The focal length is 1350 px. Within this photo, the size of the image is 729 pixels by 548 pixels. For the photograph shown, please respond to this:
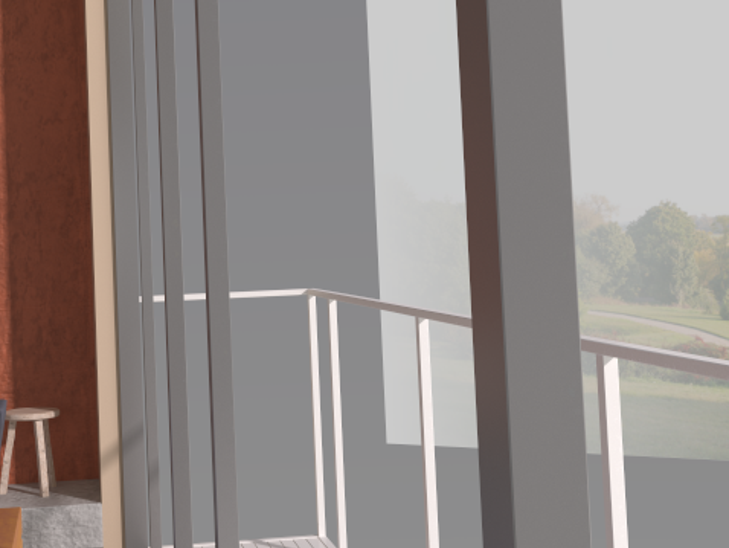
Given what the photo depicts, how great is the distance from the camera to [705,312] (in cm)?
2128

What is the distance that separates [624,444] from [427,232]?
15.4ft

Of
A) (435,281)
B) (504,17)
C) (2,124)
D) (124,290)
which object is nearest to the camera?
(504,17)

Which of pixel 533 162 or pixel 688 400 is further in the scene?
pixel 688 400

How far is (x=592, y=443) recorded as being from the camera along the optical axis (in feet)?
72.8

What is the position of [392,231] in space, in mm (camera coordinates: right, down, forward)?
(483, -751, 23624)

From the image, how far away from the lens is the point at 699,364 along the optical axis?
2167 mm

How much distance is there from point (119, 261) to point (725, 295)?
1698cm

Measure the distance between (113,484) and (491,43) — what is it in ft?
16.5

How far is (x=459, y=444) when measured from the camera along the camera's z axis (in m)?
23.2

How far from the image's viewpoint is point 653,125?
70.4ft

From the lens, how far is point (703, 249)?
21234 millimetres

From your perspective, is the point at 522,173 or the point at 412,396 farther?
the point at 412,396

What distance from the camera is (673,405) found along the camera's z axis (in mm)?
21569

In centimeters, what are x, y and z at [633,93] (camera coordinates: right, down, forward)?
(424, -285, 2159)

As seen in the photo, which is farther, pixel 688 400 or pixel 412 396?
pixel 412 396

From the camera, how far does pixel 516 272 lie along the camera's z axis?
62 centimetres

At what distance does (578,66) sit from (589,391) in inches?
205

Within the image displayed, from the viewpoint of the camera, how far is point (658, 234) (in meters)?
21.5

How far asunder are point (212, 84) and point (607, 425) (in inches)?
37.8

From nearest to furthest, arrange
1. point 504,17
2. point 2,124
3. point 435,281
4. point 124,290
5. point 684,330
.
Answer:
1. point 504,17
2. point 124,290
3. point 2,124
4. point 684,330
5. point 435,281

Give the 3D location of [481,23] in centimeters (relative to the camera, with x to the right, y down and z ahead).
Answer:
(5, -12, 63)

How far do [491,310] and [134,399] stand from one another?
491 centimetres
